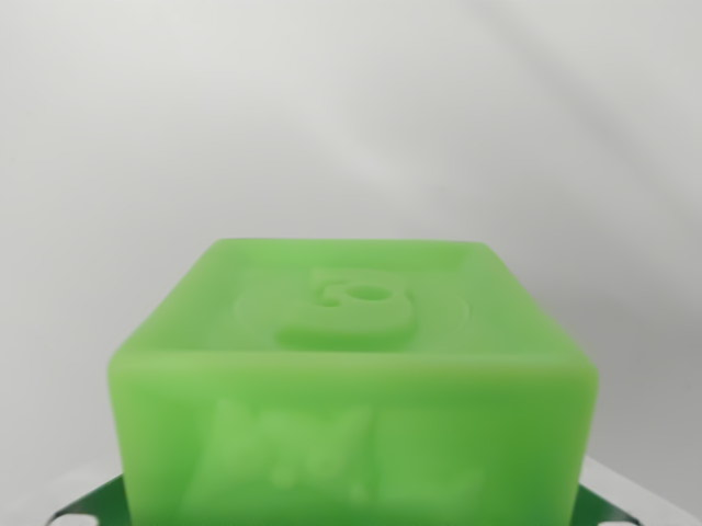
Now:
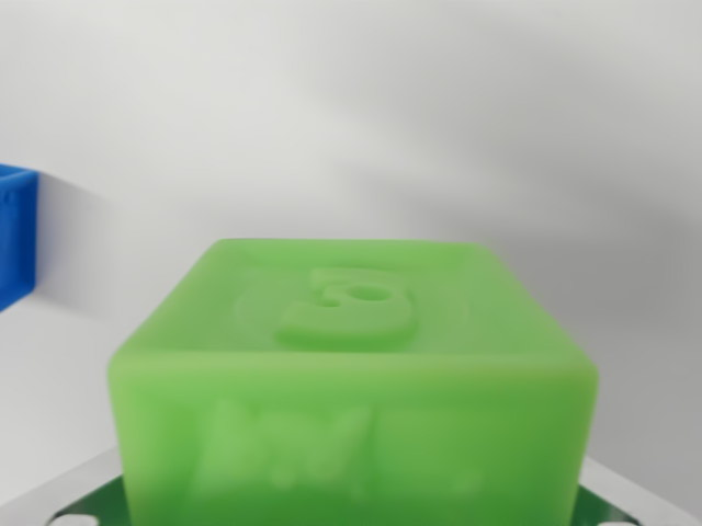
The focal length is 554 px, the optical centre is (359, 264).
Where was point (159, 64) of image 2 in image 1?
out of view
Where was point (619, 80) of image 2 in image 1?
[256, 22]
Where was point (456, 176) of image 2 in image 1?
[77, 78]
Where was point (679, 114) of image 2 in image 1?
[315, 77]
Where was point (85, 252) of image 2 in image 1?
out of view
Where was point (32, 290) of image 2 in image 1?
out of view
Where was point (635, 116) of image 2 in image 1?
[270, 66]
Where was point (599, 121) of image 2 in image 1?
[233, 60]
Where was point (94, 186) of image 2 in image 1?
out of view
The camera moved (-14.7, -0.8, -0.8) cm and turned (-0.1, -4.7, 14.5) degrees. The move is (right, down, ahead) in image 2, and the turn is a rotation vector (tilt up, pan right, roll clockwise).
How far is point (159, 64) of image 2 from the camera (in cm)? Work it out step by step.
Match in image 1: out of view, so can't triangulate
Estimated depth ≈ 22.1 cm
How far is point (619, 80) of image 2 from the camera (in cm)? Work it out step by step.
Match in image 1: (256, 22)
Lens distortion: small
Without the rotation = (256, 22) rotated by (0.1, 4.7, -14.5) degrees = (246, 52)
Parallax in x = 246 − 619 = -373 px
Pixels from centre = 246 − 359 = -113 px
Depth = (focal length × move right − pixels from centre × move ahead) / parallax = (554 × (-14.7) − (-113) × (-0.8)) / (-373) = (-8143.8 − 90.4) / (-373) = -8234.2 / (-373) = 22.1 cm
